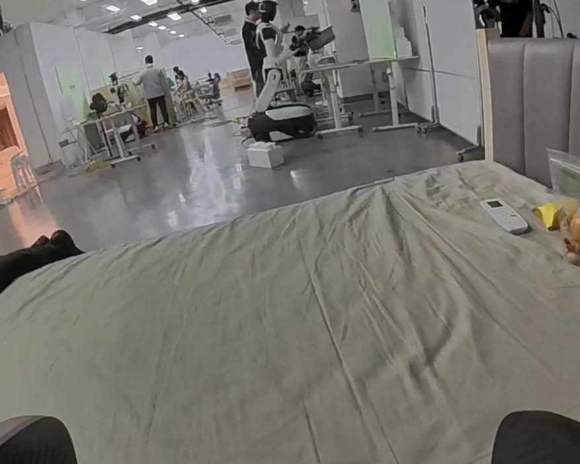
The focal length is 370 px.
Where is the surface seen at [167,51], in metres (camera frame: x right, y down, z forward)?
(-2.322, -3.463, 6.383)

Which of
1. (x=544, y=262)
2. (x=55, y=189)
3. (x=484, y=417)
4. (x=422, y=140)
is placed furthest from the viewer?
(x=55, y=189)

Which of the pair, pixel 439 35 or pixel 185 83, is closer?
pixel 439 35

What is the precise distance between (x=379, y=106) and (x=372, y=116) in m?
0.511

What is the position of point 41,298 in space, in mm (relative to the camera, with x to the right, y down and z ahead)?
(-608, 160, 779)

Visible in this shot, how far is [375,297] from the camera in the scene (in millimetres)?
568

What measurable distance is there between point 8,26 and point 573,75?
8.269 metres

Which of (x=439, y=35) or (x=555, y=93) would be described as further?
(x=439, y=35)

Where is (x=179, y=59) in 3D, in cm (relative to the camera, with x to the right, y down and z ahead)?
(-208.0, -327.1, 642.5)

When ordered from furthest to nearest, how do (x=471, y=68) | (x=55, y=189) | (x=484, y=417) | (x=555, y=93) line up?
(x=55, y=189), (x=471, y=68), (x=555, y=93), (x=484, y=417)

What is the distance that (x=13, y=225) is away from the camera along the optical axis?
3.694m

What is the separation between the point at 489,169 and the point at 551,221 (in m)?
0.374

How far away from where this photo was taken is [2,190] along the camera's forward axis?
5.696 meters

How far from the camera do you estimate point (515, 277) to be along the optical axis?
52.6 cm

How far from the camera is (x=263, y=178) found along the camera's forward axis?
2980 mm

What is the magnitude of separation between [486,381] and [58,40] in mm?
8185

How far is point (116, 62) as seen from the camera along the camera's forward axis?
631.7 centimetres

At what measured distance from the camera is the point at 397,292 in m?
0.567

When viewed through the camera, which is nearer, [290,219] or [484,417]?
[484,417]

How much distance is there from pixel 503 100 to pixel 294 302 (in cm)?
76.4

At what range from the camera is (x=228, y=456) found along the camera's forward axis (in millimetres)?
360

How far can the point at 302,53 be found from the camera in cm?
370.5

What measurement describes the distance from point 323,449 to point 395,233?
0.475 meters
